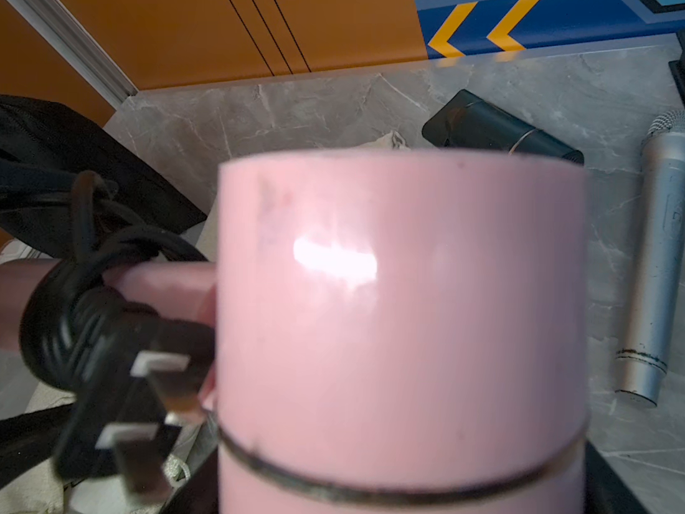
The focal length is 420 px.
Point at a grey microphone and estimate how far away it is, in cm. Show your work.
Location: (671, 149)
Edge pixels: (630, 392), (680, 110)
Size in pixels = √((680 - 630)² + (392 - 110)²) = 286 px
Real size ≈ 22.4 cm
Depth = focal length · real size / size in pixels = 420 · 22.4 / 286 = 32.9 cm
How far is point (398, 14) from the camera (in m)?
0.572
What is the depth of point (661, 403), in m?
0.286
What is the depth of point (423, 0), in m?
0.547
